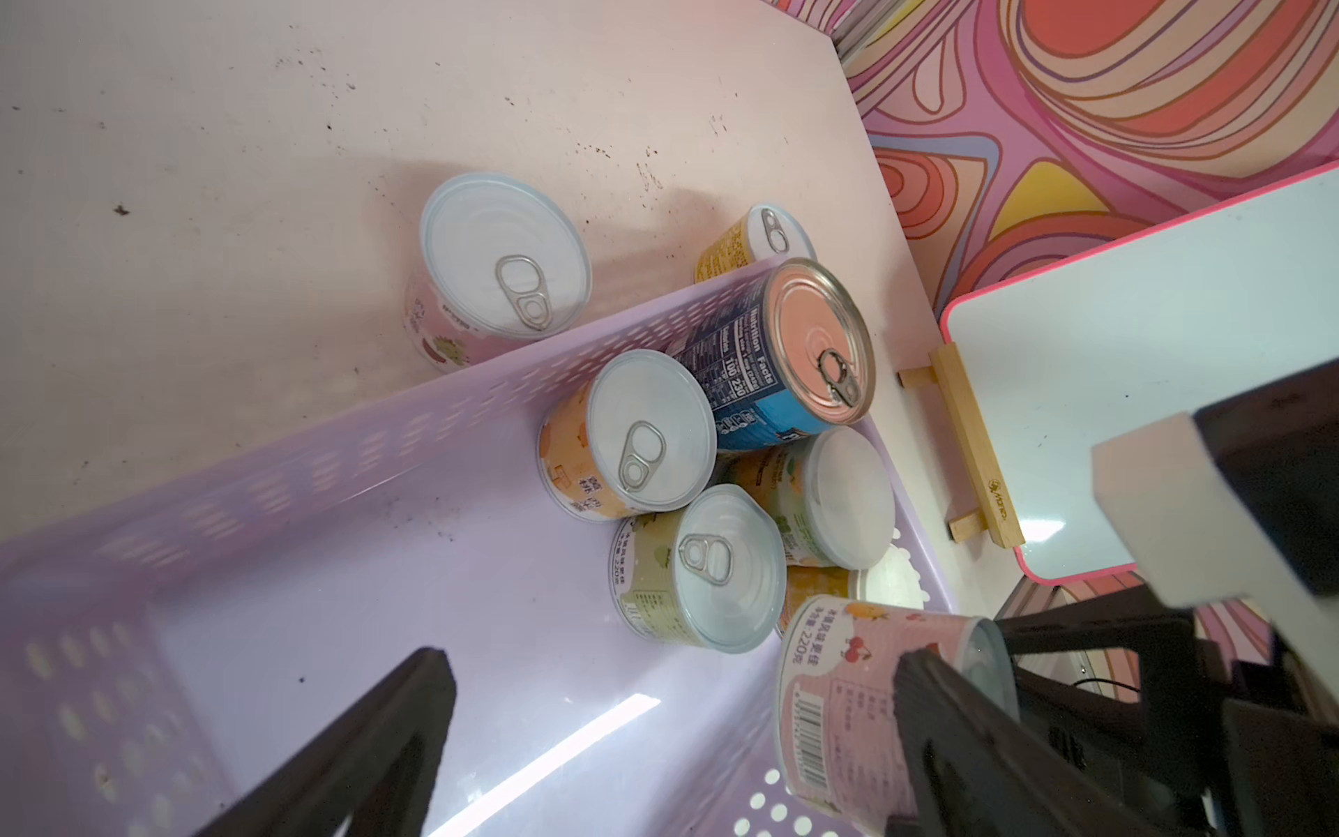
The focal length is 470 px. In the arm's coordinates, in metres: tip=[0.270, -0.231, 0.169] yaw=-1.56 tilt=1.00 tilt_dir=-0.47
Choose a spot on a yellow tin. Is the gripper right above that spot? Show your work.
Yellow tin: pixel (758, 238)
Spot straight below the gripper: (476, 639)
Gap right in the image ≈ 0.135 m
Gap up in the image ≈ 0.231 m
Image right, in the arm's axes = (cos(yaw), sin(yaw)) = (cos(-1.56), sin(-1.56)) = (0.011, -1.000)
Image up, in the arm's axes = (-sin(yaw), cos(yaw)) = (1.000, 0.011)
Move = gap right · image right + gap up · image up = 0.135 · (0.011, -1.000) + 0.231 · (1.000, 0.011) = (0.232, -0.132) m
Goal = tip + move = (0.270, -0.231) + (0.232, -0.132) = (0.502, -0.363) m
Distance to move = √(0.232² + (-0.132)²) = 0.267 m
Lined up (within 0.02 m)? 0.267 ≥ 0.02, so no
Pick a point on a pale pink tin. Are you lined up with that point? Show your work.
Pale pink tin: pixel (500, 266)
Spot straight below the gripper: (476, 639)
Gap right in the image ≈ -0.025 m (measured parallel to the ground, though from here the point appears right of the landing spot)
Gap up in the image ≈ 0.141 m
Image right, in the arm's axes = (cos(yaw), sin(yaw)) = (cos(-1.56), sin(-1.56)) = (0.011, -1.000)
Image up, in the arm's axes = (-sin(yaw), cos(yaw)) = (1.000, 0.011)
Move = gap right · image right + gap up · image up = -0.025 · (0.011, -1.000) + 0.141 · (1.000, 0.011) = (0.141, 0.027) m
Goal = tip + move = (0.270, -0.231) + (0.141, 0.027) = (0.411, -0.204) m
Distance to move = √(0.141² + 0.027²) = 0.144 m
Lined up (within 0.02 m)? 0.144 ≥ 0.02, so no
